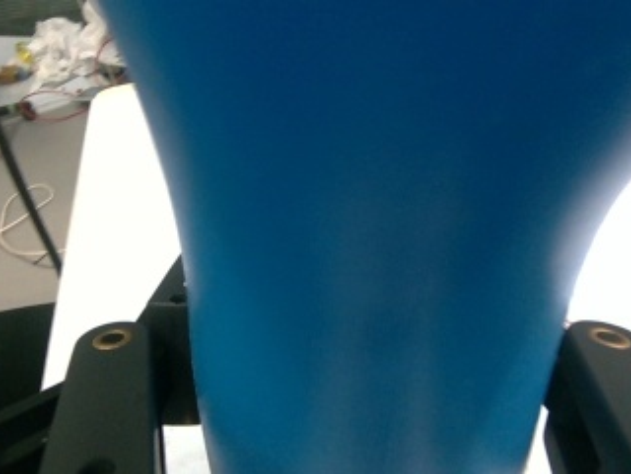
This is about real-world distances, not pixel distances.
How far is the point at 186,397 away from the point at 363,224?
0.179ft

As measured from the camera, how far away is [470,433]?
66mm

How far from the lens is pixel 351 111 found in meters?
0.041

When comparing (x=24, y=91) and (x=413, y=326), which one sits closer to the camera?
(x=413, y=326)

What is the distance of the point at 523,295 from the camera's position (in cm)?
5.6

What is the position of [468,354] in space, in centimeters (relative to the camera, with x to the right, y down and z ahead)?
(2.1, 1.6, 5.9)

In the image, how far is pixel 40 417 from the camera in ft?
0.218

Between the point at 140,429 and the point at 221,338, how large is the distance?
1.6cm

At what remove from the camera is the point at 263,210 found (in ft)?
0.161

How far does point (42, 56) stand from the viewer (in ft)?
8.074

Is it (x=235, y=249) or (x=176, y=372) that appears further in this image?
(x=176, y=372)

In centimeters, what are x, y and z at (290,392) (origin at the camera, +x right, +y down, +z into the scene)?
(-0.4, 2.2, 6.2)

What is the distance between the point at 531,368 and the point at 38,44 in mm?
3119

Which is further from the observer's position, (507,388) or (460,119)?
(507,388)

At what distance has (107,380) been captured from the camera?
0.207 ft

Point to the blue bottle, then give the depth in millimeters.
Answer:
(371, 198), 46 millimeters

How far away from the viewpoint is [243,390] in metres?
0.066

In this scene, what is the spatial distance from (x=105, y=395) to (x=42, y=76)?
3055 millimetres
